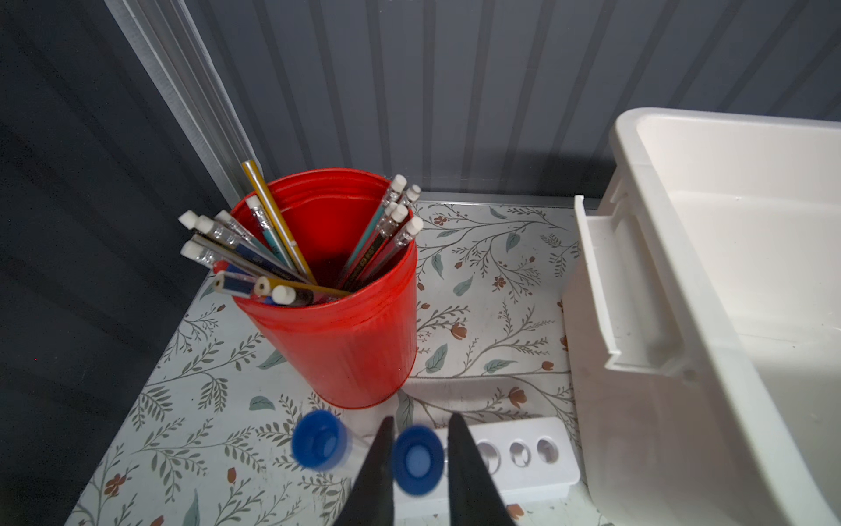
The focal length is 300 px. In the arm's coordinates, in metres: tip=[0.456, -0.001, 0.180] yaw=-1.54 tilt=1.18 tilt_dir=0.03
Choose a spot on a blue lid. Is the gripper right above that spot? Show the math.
Blue lid: pixel (418, 452)
Spot straight below the gripper: (418, 433)
Gap right in the picture: about 0.000 m
Gap up in the picture: about -0.004 m
Picture right, in the arm's axes = (cos(yaw), sin(yaw)) = (cos(-1.54), sin(-1.54)) = (0.031, -1.000)
Picture up, in the arm's axes = (-sin(yaw), cos(yaw)) = (1.000, 0.031)
Move = gap right * picture right + gap up * picture up = 0.000 * (0.031, -1.000) + (-0.004) * (1.000, 0.031) = (-0.004, 0.000) m
Goal = tip + move = (0.456, -0.001) + (-0.004, 0.000) = (0.452, -0.001) m
Length of the move = sqrt((-0.004)^2 + 0.000^2) = 0.004 m
Lined up (within 0.02 m)? 0.004 < 0.02, so yes
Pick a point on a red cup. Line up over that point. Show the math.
Red cup: pixel (346, 342)
Spot straight below the gripper: (418, 433)
Gap right in the picture: about -0.040 m
Gap up in the picture: about 0.053 m
Picture right, in the arm's axes = (cos(yaw), sin(yaw)) = (cos(-1.54), sin(-1.54)) = (0.031, -1.000)
Picture up, in the arm's axes = (-sin(yaw), cos(yaw)) = (1.000, 0.031)
Move = gap right * picture right + gap up * picture up = -0.040 * (0.031, -1.000) + 0.053 * (1.000, 0.031) = (0.052, 0.042) m
Goal = tip + move = (0.456, -0.001) + (0.052, 0.042) = (0.508, 0.041) m
Length of the move = sqrt(0.052^2 + 0.042^2) = 0.067 m
Lined up before the move (within 0.02 m)? 0.067 >= 0.02, so no
